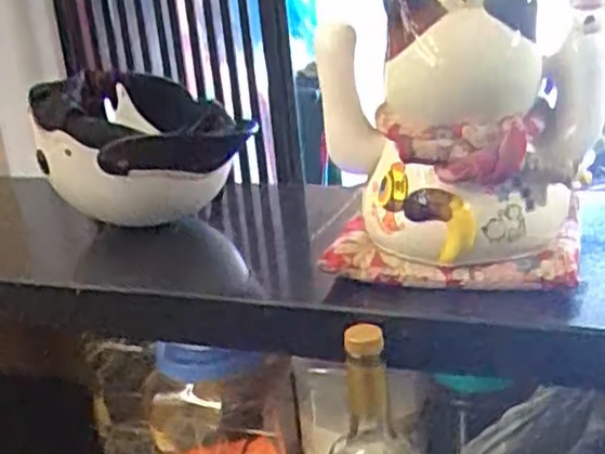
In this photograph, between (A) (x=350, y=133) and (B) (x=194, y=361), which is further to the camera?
(B) (x=194, y=361)

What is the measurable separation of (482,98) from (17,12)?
1623mm

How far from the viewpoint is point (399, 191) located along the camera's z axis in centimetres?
66.6

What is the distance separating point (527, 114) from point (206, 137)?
0.32 metres

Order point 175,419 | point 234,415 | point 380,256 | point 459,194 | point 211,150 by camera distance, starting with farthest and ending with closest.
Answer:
point 234,415
point 175,419
point 211,150
point 380,256
point 459,194

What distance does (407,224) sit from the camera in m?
0.66

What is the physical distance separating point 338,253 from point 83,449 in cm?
57.1

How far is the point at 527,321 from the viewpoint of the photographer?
618 millimetres

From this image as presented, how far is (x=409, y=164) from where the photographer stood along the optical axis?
24.98 inches

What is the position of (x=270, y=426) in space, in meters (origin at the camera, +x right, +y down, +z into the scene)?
(-0.038, 0.236, 0.944)

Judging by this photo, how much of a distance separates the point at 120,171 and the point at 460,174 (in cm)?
35.0

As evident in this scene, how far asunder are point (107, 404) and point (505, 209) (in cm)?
62.5

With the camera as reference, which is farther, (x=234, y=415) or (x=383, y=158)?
(x=234, y=415)

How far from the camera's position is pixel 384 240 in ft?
2.25

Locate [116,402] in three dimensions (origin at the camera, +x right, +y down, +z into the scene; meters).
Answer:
(-0.238, 0.224, 1.025)

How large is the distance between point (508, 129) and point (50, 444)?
789mm

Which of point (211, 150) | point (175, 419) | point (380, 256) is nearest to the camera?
point (380, 256)

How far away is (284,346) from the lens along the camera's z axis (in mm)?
711

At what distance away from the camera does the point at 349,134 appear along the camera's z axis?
2.330 ft

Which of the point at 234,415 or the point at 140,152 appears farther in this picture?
the point at 234,415

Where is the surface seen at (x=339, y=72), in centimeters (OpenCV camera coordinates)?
(3.1, -12.9, 66.2)

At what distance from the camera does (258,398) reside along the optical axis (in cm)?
93.6

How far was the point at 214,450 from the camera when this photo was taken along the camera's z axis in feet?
3.02
